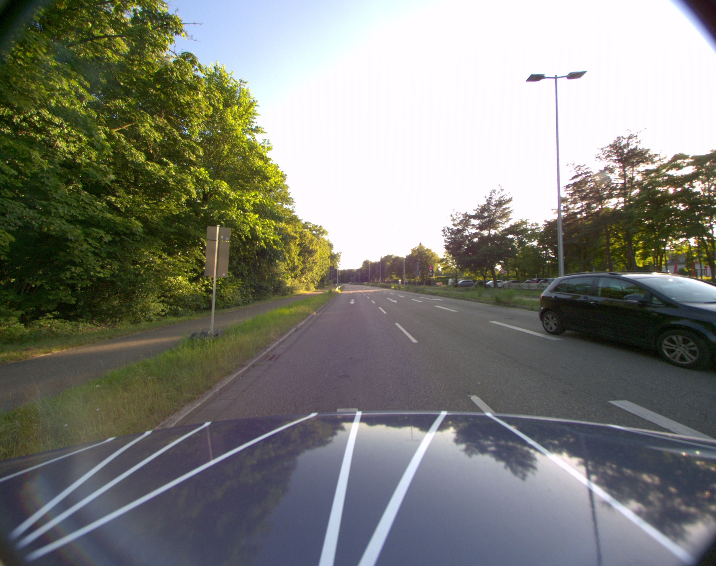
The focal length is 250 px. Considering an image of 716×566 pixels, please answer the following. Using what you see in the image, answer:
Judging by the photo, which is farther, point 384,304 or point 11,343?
point 384,304

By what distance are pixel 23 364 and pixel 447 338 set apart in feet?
30.7

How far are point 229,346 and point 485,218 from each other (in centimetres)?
3918

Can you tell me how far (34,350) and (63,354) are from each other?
112 centimetres

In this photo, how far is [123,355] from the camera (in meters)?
5.76

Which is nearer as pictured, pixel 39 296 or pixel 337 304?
pixel 39 296

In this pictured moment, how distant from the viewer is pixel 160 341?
709 centimetres

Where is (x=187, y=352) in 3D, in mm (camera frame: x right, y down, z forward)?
(-3611, 1403, 5284)

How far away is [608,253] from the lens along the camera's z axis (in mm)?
39203

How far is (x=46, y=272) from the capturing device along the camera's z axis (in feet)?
24.0

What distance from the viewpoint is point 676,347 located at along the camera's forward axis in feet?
13.4

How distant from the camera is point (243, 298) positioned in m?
17.2

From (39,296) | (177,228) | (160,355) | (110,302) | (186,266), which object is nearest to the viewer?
(160,355)

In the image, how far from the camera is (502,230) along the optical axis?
37.0 m

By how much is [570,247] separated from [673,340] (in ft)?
177

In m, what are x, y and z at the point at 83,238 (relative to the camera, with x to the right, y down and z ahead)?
(-8.04, -1.37, 7.32)

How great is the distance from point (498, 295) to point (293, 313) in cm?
1108

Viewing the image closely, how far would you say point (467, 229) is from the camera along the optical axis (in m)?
38.3

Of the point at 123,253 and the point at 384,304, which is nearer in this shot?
the point at 123,253

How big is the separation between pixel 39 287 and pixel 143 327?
2867 millimetres

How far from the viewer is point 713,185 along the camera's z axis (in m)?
27.1

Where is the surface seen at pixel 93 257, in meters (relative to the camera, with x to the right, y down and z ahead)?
(-8.35, -0.88, 7.89)

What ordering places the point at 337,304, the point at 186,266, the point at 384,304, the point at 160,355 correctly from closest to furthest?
the point at 160,355 → the point at 186,266 → the point at 384,304 → the point at 337,304
